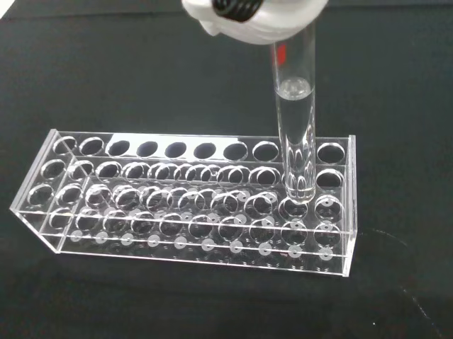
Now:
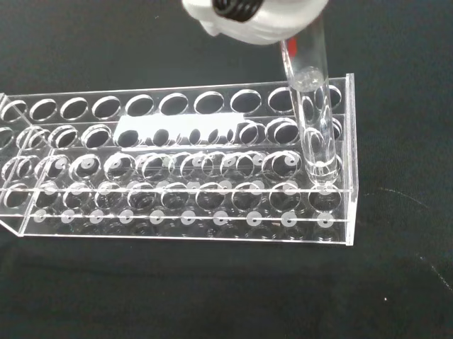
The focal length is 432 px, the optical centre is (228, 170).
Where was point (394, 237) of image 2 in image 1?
[383, 272]
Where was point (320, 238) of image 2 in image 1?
[318, 268]
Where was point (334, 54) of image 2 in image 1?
[337, 109]
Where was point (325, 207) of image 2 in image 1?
[324, 242]
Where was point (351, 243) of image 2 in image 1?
[347, 275]
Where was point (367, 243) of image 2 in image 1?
[360, 275]
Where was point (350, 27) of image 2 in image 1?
[351, 86]
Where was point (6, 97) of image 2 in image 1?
[57, 132]
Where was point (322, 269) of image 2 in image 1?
[322, 296]
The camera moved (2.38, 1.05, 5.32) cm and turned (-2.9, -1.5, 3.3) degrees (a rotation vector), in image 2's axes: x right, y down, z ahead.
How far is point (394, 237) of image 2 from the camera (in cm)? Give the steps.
Same point in image 1: (383, 272)
Lens distortion: small
Without the rotation = (383, 272) rotated by (2.9, 1.5, -3.3) degrees = (399, 241)
Parallax in x = 399 − 394 = 5 px, too small to triangulate
Depth ≈ 27.9 cm
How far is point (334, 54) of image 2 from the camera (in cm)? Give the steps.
Same point in image 1: (337, 109)
Lens distortion: small
Without the rotation = (337, 109) rotated by (2.9, 1.5, -3.3) degrees = (346, 79)
Parallax in y = 79 − 54 = 25 px
Pixels from centre = 79 − 170 = -91 px
Depth = (focal length × move down − pixels from centre × move ahead) / parallax = (432 × 1.05 − (-91) × 5.32) / 25 = (453.6 − (-484.12)) / 25 = 937.72 / 25 = 37.5 cm
